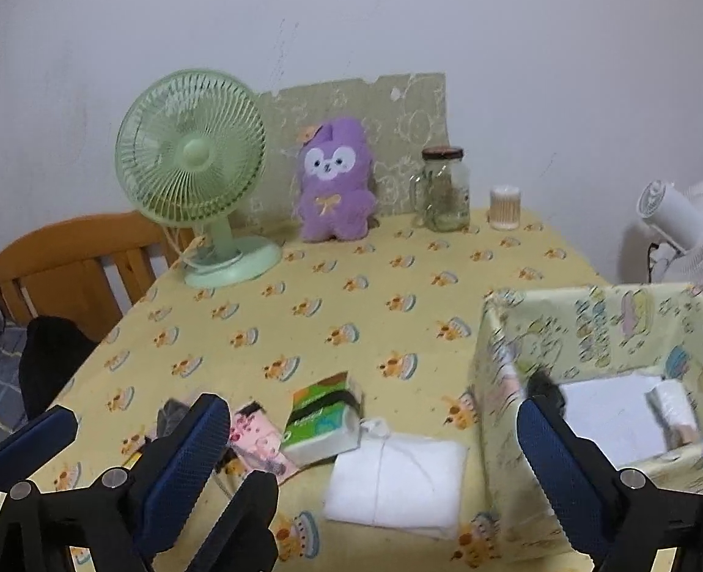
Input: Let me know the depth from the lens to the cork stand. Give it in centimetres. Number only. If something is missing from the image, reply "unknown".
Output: unknown
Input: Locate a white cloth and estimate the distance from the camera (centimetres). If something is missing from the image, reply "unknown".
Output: [397, 479], 21.1 centimetres
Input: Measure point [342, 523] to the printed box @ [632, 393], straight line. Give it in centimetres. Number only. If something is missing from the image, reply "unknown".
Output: 25.4
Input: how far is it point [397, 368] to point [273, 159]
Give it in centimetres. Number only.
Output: 52.7
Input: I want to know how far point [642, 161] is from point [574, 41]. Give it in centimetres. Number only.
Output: 31.6
